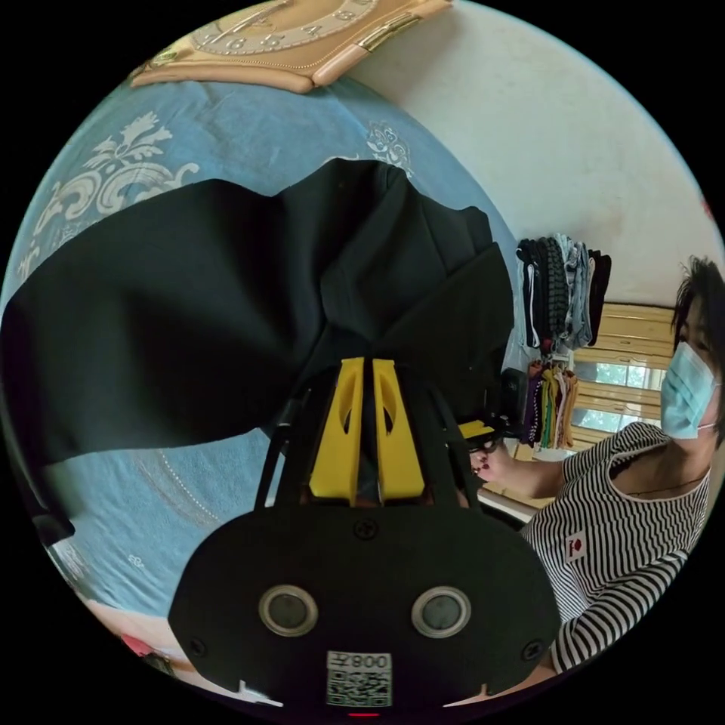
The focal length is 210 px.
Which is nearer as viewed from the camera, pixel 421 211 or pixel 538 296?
pixel 421 211

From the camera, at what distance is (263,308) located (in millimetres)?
206

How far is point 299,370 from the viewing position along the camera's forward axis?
0.243m

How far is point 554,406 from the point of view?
3.123ft

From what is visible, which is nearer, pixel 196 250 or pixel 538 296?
pixel 196 250

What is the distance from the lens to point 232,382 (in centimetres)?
19.2

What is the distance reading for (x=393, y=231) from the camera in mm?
246

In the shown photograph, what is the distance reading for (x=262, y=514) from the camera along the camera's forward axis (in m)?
0.048

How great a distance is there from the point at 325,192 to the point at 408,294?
0.174 meters

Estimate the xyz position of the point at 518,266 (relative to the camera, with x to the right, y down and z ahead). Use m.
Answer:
(0.760, -0.501, 0.821)

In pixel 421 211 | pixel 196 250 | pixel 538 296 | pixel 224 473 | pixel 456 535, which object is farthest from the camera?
pixel 538 296

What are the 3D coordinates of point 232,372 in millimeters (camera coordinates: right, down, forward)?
(-136, 4, 193)

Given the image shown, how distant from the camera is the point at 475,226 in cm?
38.4

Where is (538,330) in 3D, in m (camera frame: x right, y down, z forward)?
(0.818, -0.178, 0.796)

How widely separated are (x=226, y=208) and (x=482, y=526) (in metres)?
0.282

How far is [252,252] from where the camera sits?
186 millimetres

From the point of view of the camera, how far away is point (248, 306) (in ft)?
0.642

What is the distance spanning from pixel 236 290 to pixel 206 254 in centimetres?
4.8

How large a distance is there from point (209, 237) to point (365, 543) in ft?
0.810

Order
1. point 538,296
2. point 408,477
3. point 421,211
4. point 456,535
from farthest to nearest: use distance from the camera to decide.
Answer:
point 538,296 → point 421,211 → point 408,477 → point 456,535

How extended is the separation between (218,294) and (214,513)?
0.260 meters

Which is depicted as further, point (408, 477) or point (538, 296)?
point (538, 296)

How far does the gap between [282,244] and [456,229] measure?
0.334 metres
